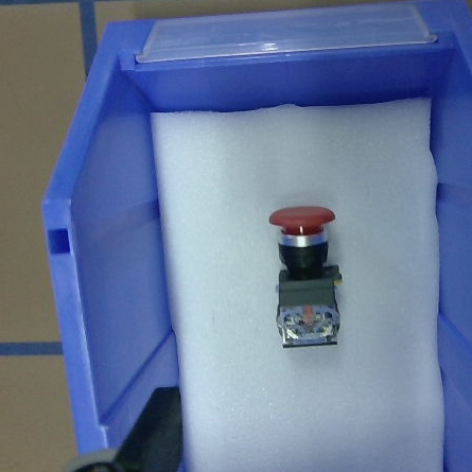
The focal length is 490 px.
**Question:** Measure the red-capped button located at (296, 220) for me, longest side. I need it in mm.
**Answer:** My estimate is 36 millimetres.

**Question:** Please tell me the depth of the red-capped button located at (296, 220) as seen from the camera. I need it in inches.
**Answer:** Approximately 10.7 inches.

